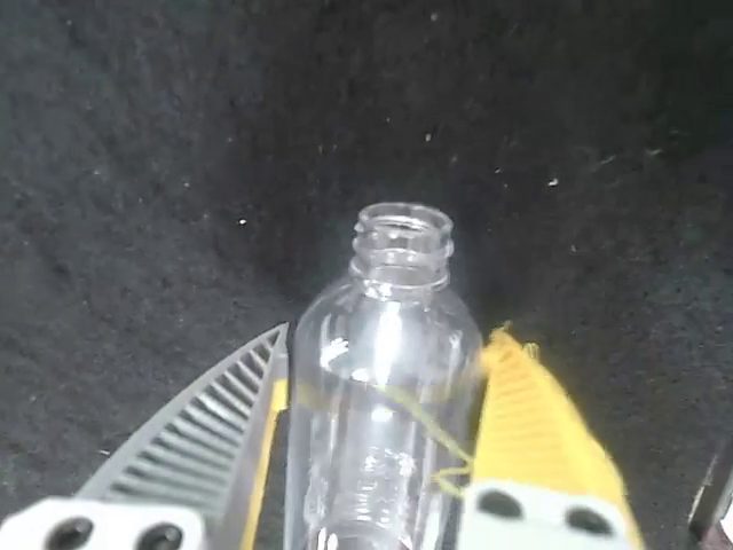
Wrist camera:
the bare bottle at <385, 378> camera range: 11 centimeters
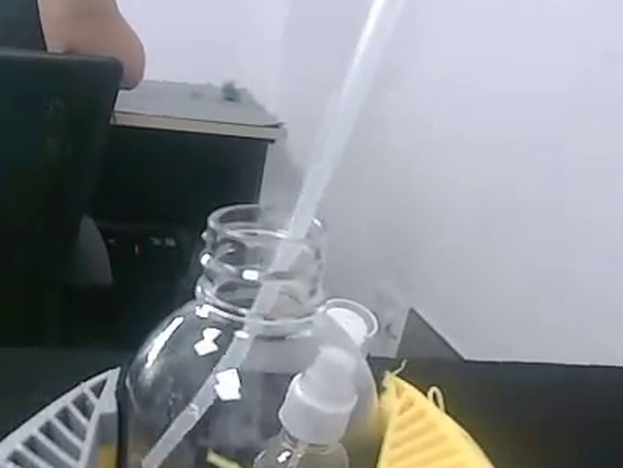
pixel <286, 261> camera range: 11 centimeters
